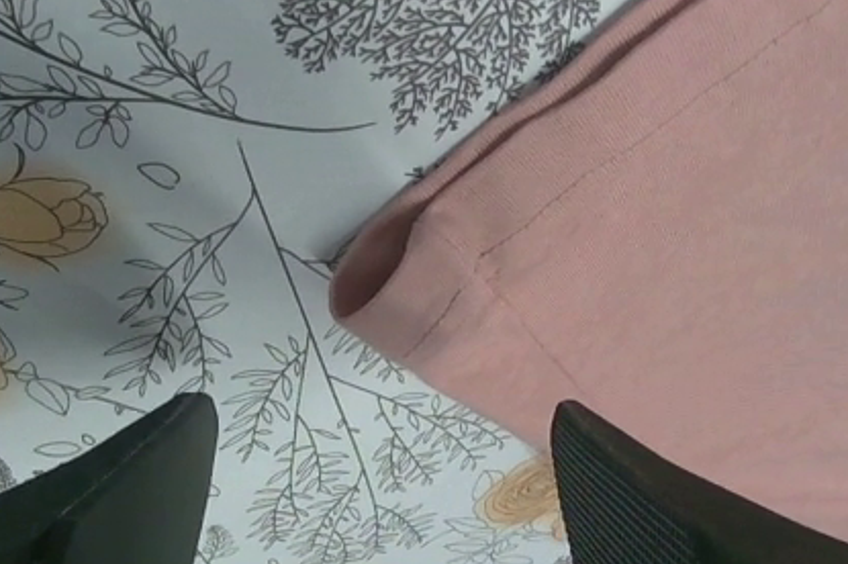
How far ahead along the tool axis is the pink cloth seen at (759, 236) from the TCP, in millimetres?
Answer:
53 millimetres
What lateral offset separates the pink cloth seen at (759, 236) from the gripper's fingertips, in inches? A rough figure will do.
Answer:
right 3 inches
